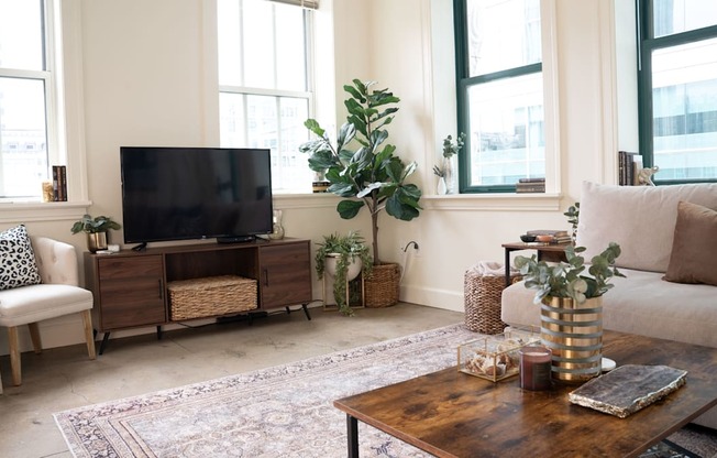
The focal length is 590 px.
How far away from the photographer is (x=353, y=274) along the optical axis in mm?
4719

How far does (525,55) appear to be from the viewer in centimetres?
441

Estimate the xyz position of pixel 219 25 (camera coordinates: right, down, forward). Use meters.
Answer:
(-1.12, -1.63, 4.72)

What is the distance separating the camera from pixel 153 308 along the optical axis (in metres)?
3.80

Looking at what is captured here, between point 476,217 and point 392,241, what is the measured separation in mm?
1009

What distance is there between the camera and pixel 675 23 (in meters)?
3.67

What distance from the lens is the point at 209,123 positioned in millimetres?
4434

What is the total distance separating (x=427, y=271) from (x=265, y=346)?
170 cm

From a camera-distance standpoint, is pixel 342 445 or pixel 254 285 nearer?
pixel 342 445

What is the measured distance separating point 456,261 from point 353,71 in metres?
1.94

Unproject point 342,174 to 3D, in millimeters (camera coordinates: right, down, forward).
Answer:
(-128, -438, 4723)

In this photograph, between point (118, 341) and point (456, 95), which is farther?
point (456, 95)

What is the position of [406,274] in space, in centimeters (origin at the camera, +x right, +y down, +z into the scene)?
(42, 40, 512)

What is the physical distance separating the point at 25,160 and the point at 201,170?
115cm

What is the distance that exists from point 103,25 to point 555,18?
3.05m

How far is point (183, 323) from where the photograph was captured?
4.13m

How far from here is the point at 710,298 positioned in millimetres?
2316

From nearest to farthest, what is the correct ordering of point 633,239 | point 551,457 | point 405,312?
point 551,457 < point 633,239 < point 405,312

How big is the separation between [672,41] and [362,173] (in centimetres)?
234

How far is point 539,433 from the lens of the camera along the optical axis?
4.34 feet

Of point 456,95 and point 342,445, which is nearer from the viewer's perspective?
point 342,445

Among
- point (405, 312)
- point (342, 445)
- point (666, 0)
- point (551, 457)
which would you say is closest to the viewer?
point (551, 457)

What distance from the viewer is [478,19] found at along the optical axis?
477 centimetres
